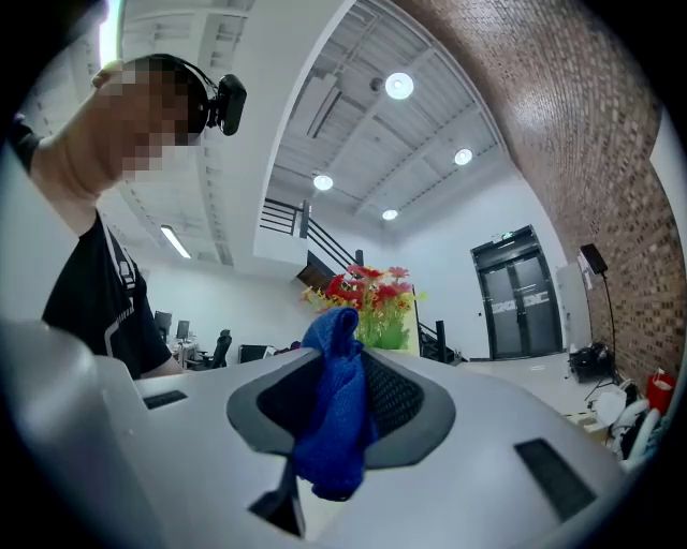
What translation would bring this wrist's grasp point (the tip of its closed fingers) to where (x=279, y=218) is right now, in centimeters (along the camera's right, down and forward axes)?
(-150.9, -129.3, 348.4)

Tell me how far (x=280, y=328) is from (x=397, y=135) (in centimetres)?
610.6

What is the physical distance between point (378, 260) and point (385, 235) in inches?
56.27

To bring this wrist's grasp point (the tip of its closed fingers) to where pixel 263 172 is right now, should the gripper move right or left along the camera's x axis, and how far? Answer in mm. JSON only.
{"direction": "left", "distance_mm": 715}

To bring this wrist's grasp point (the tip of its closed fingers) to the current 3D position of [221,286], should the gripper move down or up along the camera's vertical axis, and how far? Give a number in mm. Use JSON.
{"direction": "down", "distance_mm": 350}

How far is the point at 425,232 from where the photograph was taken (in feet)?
17.945

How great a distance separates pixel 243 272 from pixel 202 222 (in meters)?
1.754

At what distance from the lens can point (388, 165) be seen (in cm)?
460.4

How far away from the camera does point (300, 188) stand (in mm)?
5426

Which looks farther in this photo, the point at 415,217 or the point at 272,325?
the point at 415,217

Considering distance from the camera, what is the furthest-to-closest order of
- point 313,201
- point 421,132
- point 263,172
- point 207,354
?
point 313,201
point 421,132
point 207,354
point 263,172

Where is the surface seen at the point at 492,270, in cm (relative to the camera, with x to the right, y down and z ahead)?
(411.5, 0.6, 357.5)

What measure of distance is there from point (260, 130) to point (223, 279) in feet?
12.336

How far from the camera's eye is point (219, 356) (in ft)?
6.710

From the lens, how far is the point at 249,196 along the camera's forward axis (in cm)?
148.8

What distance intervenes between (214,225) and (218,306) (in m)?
2.032

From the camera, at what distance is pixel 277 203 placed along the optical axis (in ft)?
11.469

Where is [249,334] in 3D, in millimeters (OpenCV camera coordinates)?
(-2274, 1536, 3451)

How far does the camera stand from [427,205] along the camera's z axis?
5.410 metres

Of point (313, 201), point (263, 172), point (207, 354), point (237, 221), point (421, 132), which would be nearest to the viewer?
point (263, 172)

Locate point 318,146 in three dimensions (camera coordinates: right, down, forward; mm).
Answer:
(-741, -3616, 4012)

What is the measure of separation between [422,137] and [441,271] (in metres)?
4.128

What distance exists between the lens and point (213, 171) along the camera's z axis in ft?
4.773

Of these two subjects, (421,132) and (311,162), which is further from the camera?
(311,162)

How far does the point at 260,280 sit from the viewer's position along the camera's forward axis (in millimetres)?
3953

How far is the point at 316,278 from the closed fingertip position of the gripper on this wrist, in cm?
400.1

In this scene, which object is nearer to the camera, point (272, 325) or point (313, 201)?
point (272, 325)
